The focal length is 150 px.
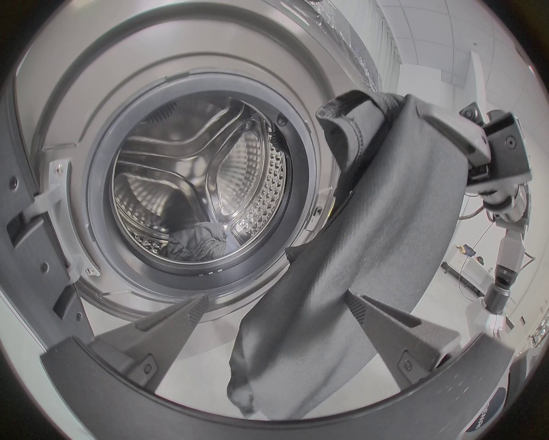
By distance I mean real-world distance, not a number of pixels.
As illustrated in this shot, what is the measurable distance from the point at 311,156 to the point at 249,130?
0.969 ft

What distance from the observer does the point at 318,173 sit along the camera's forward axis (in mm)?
265

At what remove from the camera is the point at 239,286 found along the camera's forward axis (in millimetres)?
277

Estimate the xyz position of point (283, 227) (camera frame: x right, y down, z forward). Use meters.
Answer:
(0.020, 0.017, 0.324)

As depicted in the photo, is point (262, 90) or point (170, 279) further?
point (170, 279)

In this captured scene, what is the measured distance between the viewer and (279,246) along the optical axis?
12.35 inches

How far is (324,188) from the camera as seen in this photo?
0.998 ft

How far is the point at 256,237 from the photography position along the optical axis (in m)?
0.355

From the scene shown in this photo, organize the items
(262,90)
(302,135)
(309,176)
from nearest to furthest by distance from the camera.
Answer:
(262,90)
(302,135)
(309,176)

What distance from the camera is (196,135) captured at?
345mm

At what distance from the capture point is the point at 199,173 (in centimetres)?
40.4

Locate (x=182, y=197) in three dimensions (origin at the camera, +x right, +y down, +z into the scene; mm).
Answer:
(-279, -67, 407)

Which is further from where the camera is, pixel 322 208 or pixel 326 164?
pixel 322 208

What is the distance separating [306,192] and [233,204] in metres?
0.336

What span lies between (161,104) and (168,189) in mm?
355

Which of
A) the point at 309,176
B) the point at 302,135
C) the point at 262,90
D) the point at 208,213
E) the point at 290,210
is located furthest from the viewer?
the point at 208,213

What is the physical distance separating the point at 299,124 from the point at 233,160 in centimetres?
32.1

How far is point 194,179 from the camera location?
403 mm

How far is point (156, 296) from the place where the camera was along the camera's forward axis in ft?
0.557

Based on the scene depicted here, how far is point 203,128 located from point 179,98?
307mm

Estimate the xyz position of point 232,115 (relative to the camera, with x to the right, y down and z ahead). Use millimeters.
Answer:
(-121, -302, 371)

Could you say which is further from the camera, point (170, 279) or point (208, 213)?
point (208, 213)

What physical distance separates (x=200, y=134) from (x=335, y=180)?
36.7 centimetres
